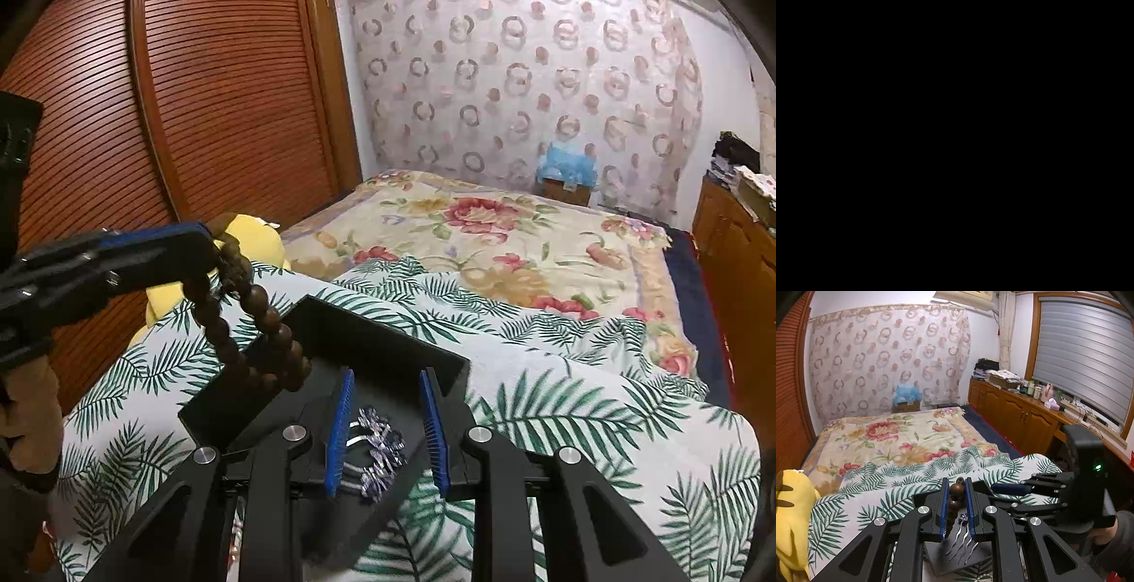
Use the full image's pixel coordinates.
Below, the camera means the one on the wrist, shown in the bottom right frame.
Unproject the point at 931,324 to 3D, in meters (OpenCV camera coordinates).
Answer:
(-0.324, -1.535, 1.503)

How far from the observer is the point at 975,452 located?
2.417 feet

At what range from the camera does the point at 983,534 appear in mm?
60

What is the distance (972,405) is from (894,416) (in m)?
1.38

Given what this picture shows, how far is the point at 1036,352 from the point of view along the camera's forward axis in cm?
149.8

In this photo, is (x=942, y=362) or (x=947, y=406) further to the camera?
(x=947, y=406)

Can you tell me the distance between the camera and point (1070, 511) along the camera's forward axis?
0.325ft

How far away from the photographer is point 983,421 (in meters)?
1.27

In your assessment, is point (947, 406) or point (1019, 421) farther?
point (947, 406)

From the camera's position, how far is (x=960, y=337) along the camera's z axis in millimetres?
1749

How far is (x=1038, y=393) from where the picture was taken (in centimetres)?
147.8

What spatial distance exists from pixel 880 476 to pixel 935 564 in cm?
50.8

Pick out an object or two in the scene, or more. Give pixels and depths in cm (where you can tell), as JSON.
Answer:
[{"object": "brown wooden bead bracelet", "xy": [955, 497]}, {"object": "yellow plush toy", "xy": [788, 511]}, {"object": "box floor", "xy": [939, 556], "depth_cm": 16.0}, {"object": "hairpins", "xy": [965, 537], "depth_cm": 18.9}]

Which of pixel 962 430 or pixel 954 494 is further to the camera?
pixel 962 430

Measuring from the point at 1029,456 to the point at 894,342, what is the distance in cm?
193.5

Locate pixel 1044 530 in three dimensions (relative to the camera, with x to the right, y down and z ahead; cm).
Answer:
(4.6, 4.7, 5.1)

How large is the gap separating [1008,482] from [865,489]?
0.56 metres

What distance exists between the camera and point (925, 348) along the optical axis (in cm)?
167.1
